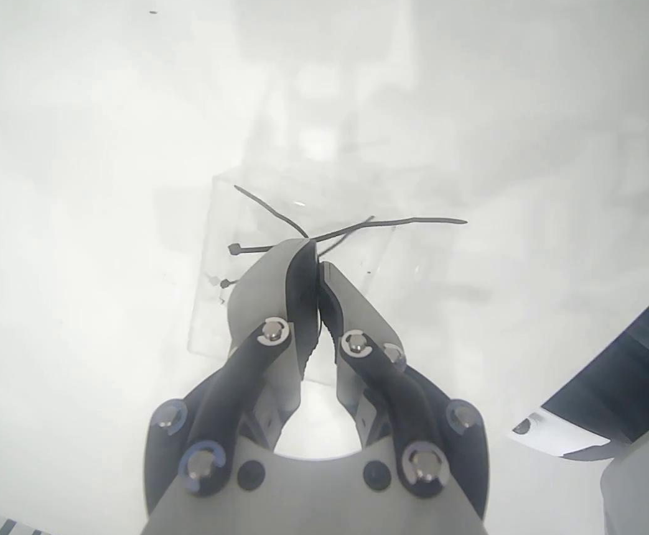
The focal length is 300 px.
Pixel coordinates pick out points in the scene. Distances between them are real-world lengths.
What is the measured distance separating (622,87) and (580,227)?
2.86 inches

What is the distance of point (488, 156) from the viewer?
5.93 inches

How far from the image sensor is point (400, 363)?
8.5 centimetres

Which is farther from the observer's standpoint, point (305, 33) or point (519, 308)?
point (519, 308)

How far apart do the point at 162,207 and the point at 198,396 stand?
12.5 centimetres

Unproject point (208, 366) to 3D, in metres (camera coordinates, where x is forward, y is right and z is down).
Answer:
(0.213, -0.085, 0.072)

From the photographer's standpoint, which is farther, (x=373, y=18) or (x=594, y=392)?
(x=594, y=392)

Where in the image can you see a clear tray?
(214, 326)

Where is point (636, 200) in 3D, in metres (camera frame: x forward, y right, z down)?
(0.160, 0.178, -0.038)

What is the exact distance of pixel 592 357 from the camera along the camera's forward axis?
210 mm

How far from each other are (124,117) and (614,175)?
25.9cm

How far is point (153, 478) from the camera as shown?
61 millimetres

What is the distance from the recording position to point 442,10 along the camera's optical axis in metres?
0.124

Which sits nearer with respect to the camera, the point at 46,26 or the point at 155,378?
the point at 46,26

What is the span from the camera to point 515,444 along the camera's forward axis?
4.145 feet

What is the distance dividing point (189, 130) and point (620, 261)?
261mm

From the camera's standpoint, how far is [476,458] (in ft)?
0.222

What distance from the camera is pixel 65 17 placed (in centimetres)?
12.3
